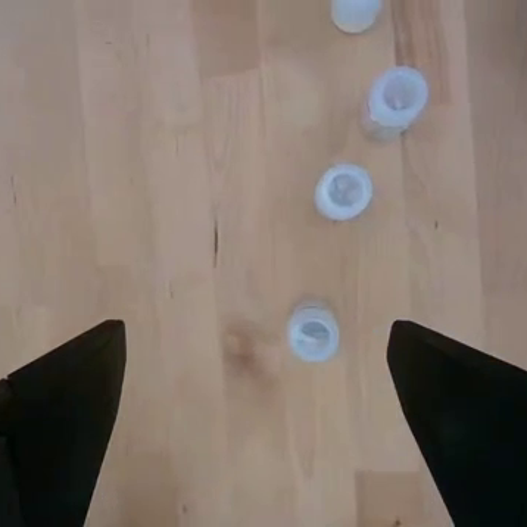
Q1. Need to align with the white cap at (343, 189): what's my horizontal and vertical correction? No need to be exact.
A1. Right by 0.07 m and up by 0.00 m

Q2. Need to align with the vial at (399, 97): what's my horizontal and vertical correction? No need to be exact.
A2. Right by 0.10 m and up by 0.05 m

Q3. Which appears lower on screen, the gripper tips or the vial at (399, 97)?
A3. The gripper tips

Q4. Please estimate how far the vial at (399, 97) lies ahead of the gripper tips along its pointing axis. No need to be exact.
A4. 0.20 m

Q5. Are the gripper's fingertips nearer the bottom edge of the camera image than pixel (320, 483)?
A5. No

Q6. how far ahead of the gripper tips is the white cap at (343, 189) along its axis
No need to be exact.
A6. 0.19 m

